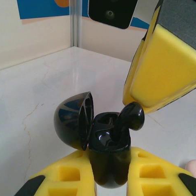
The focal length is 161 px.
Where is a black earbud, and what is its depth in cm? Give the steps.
Position in the image: (130, 116)
Edges: (114, 127), (143, 111)
Apparent size = √((143 - 114)² + (127 - 111)²) = 33 px
Actual size ≈ 1.7 cm
Depth = focal length × actual size / apparent size = 161 × 1.7 / 33 = 8.3 cm
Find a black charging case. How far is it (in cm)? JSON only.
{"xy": [109, 151], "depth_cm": 7.1}
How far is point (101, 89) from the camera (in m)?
0.453
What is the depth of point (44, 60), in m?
0.576
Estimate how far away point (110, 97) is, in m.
0.424
